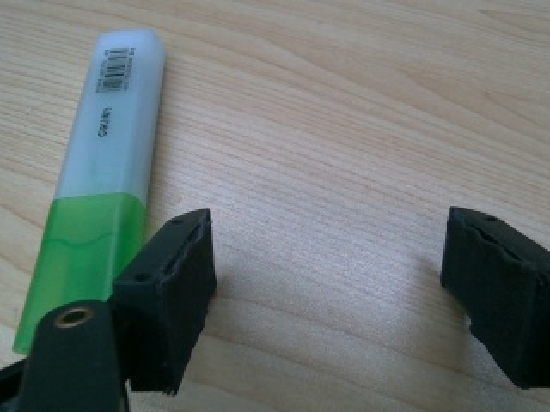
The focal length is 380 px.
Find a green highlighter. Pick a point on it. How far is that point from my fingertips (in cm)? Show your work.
Where the fingertips would meet: pixel (326, 227), depth ≈ 11.2 cm
Green highlighter: pixel (91, 244), depth ≈ 9.6 cm
Forward = object depth − fingertip depth = 9.6 − 11.2 = -1.6 cm
Right of the fingertips ≈ -6.2 cm
Down from the fingertips ≈ 0.4 cm
Total distance = √(forward² + right² + down²) = √((-1.6)² + (-6.2)² + 0.4²) = 6.4 cm
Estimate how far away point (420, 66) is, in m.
0.154
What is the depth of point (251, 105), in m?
0.143
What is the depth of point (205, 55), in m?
0.157
